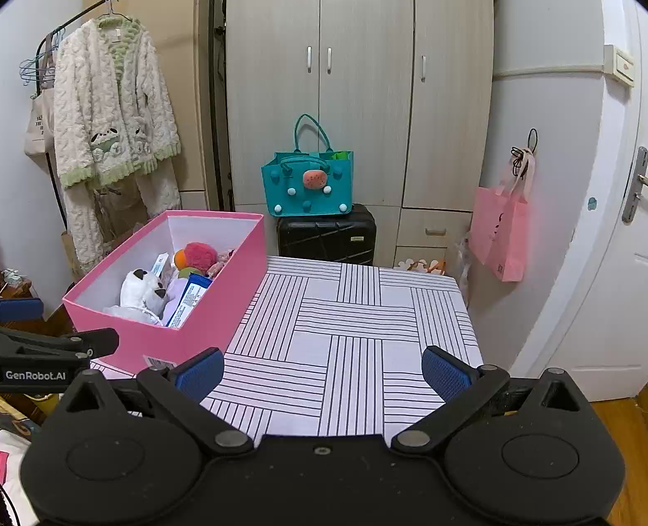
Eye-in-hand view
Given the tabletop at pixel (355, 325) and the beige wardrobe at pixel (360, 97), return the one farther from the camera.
The beige wardrobe
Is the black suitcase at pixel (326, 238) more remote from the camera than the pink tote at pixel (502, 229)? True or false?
True
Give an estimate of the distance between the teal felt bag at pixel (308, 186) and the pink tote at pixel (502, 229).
0.662 m
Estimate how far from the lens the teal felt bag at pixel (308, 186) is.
0.998 m
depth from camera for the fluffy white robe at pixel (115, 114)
0.800 m
